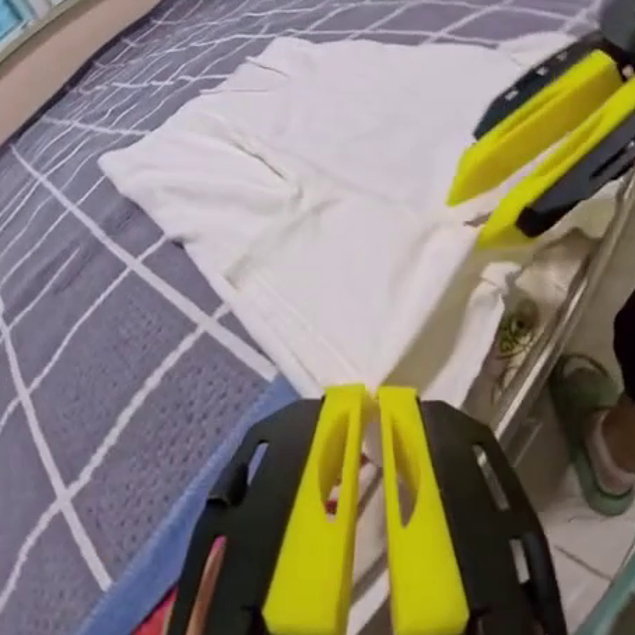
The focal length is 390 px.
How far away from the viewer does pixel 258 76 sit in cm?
73.2

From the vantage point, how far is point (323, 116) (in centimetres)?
53.3

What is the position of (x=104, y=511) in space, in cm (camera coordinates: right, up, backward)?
(-18.7, -15.4, -28.2)

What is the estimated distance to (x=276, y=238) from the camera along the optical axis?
0.37 meters

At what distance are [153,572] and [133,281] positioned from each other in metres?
0.33

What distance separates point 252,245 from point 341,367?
0.17m

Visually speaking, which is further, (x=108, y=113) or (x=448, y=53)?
(x=108, y=113)

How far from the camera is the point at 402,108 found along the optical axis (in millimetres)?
482

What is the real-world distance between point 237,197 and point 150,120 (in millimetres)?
578

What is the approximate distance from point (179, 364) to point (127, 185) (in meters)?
0.40

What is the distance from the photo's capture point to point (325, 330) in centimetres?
28.0

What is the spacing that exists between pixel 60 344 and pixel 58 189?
56.8 cm

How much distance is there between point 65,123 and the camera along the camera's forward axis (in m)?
1.27

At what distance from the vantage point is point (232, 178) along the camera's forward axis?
478 millimetres

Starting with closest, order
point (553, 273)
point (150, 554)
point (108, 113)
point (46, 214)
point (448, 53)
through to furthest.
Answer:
point (150, 554), point (553, 273), point (448, 53), point (46, 214), point (108, 113)

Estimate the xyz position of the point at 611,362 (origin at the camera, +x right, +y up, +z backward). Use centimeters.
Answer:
(67.0, -8.0, -73.6)

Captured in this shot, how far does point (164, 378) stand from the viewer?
1.113 feet

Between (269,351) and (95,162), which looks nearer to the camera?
(269,351)

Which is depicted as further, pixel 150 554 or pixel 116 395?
pixel 116 395

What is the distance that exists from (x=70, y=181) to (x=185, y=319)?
2.278ft

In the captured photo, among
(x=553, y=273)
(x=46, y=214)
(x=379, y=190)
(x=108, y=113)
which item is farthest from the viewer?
(x=108, y=113)

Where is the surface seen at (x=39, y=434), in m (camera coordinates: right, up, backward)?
(-0.314, -0.114, -0.368)

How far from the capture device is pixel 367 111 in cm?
50.5
